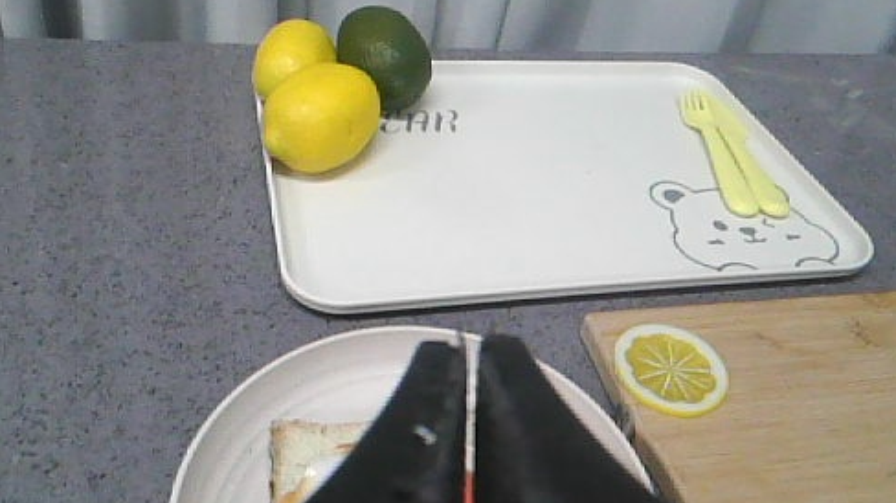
(1) Can you estimate how wide the lemon slice @ <669, 366> actually is? Give it in mm. Roughly is fine. Answer in JSON.
Solution: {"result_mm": 58}
(2) Using depth, how far is the lemon slice @ <669, 366> from the round white plate @ <338, 379>? Give it in mm. Roughly is fine. Answer in JSON.
Solution: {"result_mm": 166}
(3) Give me the depth of the lemon slice @ <669, 366>. Give it in mm. Roughly is fine. Answer in JSON.
Solution: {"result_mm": 458}
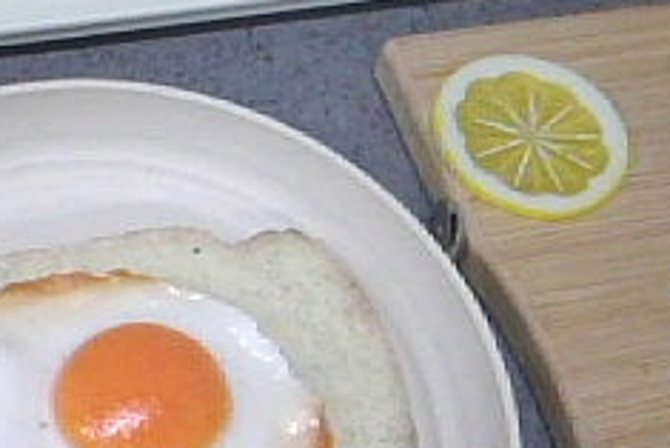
(4) Using depth, how far is the fried egg @ <126, 420> from the lemon slice @ <531, 135>? Give it in mm. Roughly is fine. Answer in JSON.
Solution: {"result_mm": 157}
(5) Give me the depth of the lemon slice @ <531, 135>. Give it in mm. Roughly is fine. Answer in JSON.
Solution: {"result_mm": 408}
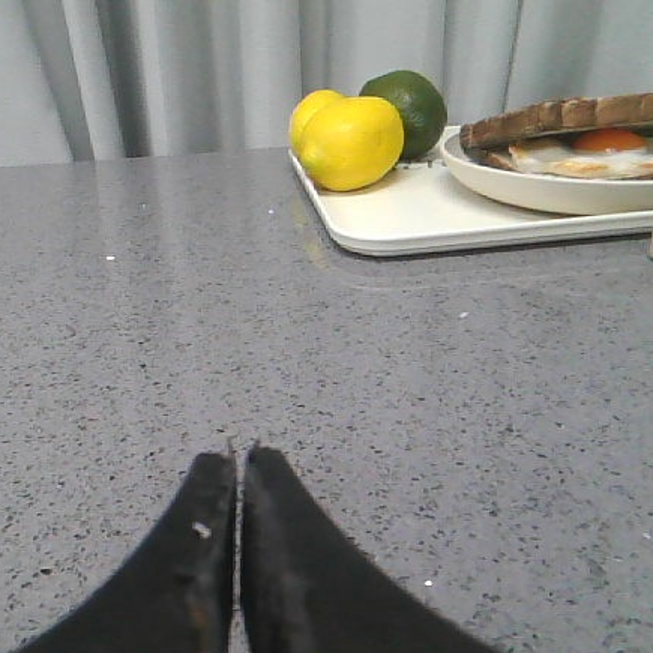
(6) Using depth, how far is the fried egg @ <611, 153> from the round white plate @ <551, 194>? Give it in mm. Roughly is fine. Answer in JSON.
Solution: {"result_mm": 71}
(7) Give me the depth of the lemon @ <350, 141>. Give it in mm. Roughly is fine. Answer in JSON.
Solution: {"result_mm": 495}
